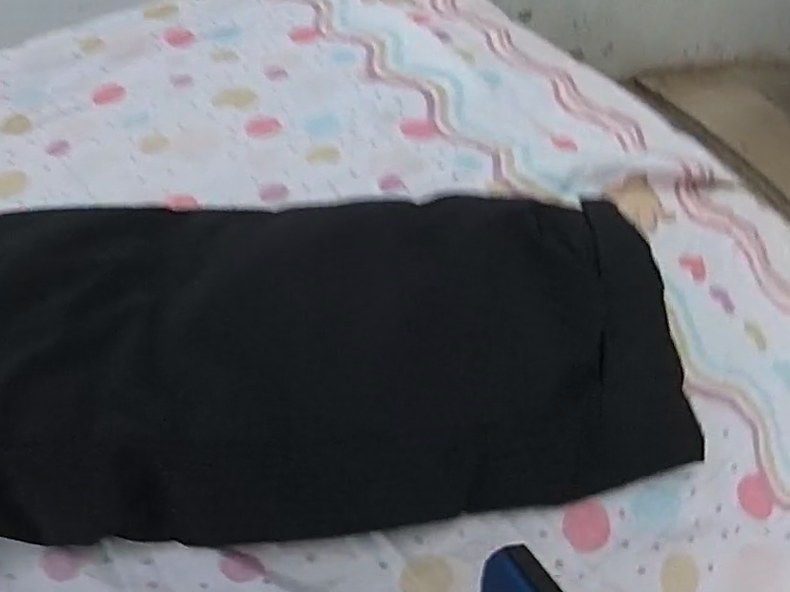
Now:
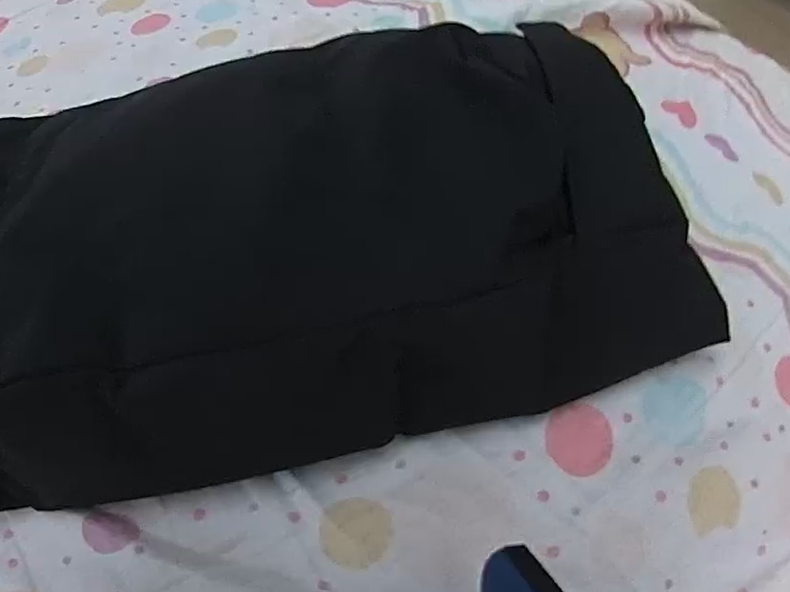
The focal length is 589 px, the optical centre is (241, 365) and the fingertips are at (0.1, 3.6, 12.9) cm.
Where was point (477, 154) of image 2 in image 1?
[542, 316]
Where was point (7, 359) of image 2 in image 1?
[193, 427]
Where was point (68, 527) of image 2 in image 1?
[206, 560]
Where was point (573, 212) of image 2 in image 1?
[604, 364]
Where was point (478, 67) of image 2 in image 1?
[550, 242]
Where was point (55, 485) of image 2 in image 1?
[209, 528]
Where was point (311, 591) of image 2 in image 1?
out of view
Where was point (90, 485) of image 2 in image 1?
[237, 530]
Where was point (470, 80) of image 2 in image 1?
[544, 253]
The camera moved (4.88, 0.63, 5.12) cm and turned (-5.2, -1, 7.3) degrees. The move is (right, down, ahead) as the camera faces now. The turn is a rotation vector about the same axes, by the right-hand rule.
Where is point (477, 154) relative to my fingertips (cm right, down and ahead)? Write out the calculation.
In image 1: (542, 316)
Lens distortion: too large to triangulate
Depth by eye: about 14.6 cm
Right of the camera: about 6.5 cm
Down from the camera: about -5.8 cm
From the fingertips = (right, down, depth) - fingertips = (6.5, -5.8, 14.6) - (0.1, 3.6, 12.9) = (6.4, -9.4, 1.7) cm
Between the fingers? no
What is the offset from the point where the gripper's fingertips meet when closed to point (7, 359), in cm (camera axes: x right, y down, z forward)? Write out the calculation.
In image 1: (193, 427)
Lens distortion: small
Corrected for the turn = (193, 427) rotated by (5.2, 1, -7.3) degrees = (208, 378)
Disparity in x = 208 - 7 = 201 px
Pixels from centre = 208 - 241 = -33 px
Depth = (focal length * move right - pixels from centre * move ahead) / disparity = (589 * 4.88 - (-33) * 5.12) / 201 = (2874.32 - (-168.96)) / 201 = 3043.28 / 201 = 15.1 cm
Right of the camera: about -6.4 cm
Down from the camera: about -0.2 cm
From the fingertips = (right, down, depth) - fingertips = (-6.4, -0.2, 15.1) - (0.1, 3.6, 12.9) = (-6.5, -3.8, 2.2) cm
Between the fingers? no
